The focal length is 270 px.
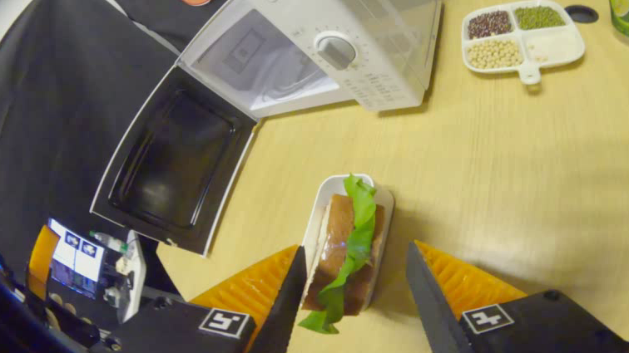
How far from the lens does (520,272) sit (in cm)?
14.8

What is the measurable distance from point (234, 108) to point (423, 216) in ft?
1.493

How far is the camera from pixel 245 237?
421 millimetres

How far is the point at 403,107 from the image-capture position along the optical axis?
290 millimetres

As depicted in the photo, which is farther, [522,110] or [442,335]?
[522,110]

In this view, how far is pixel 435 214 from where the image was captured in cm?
22.8

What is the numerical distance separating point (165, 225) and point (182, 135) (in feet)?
0.641

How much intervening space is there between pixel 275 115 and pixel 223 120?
0.374 ft

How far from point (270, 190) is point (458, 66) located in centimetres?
34.9

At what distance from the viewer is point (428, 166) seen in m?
0.257

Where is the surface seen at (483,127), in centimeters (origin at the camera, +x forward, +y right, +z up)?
(22.6, 17.0, 5.2)

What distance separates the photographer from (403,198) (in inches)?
10.24

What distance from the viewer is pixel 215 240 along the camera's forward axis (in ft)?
1.594

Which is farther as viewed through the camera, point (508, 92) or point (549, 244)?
point (508, 92)

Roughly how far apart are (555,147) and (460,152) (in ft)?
0.325

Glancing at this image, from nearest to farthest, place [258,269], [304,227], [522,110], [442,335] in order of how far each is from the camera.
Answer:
[442,335] < [258,269] < [522,110] < [304,227]

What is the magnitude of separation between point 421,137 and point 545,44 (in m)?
0.210

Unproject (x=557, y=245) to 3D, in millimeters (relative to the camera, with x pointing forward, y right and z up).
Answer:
(134, 180, -70)

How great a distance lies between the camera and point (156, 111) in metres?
0.431

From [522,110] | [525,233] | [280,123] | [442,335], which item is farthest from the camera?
[280,123]

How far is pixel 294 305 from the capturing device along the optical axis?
11.6 cm

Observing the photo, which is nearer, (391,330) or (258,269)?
(258,269)

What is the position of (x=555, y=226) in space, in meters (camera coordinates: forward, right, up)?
(0.141, 0.183, -0.054)
